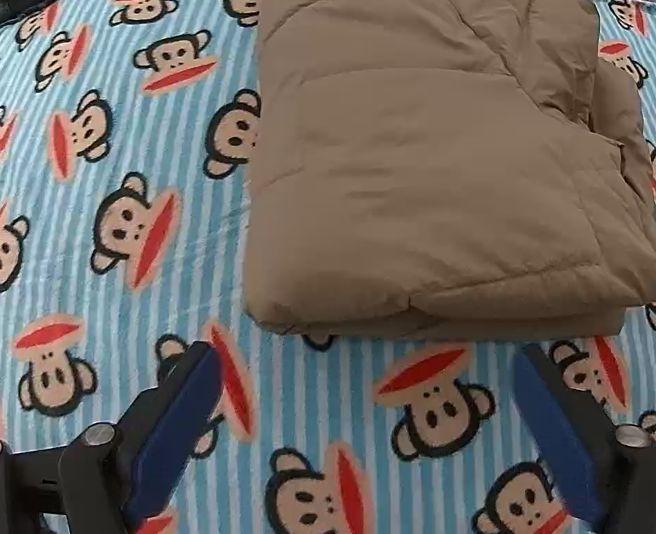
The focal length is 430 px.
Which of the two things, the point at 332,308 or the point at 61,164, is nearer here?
the point at 332,308

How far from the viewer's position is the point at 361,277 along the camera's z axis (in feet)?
0.69

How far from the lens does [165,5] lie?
1.296 feet

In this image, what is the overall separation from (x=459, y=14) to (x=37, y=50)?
0.47 meters

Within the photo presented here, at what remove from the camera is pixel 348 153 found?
22.6 centimetres

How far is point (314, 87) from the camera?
242 millimetres

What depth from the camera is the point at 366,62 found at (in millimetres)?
241

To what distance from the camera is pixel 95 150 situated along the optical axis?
33.8cm

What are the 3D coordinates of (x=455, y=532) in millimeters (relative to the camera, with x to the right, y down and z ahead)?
(88, 198, 262)

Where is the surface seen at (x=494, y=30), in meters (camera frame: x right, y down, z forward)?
(0.116, -0.166, 0.252)

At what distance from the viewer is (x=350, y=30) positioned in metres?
0.25

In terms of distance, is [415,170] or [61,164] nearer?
[415,170]

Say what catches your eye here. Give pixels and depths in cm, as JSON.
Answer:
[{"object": "tan puffy jacket", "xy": [431, 148], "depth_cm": 22.2}, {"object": "monkey-print blanket", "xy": [16, 189], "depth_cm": 32.6}]

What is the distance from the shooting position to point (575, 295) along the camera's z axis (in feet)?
0.68

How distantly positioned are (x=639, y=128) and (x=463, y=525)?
355 mm

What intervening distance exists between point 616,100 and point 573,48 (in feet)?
0.25

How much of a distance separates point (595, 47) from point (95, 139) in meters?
0.44
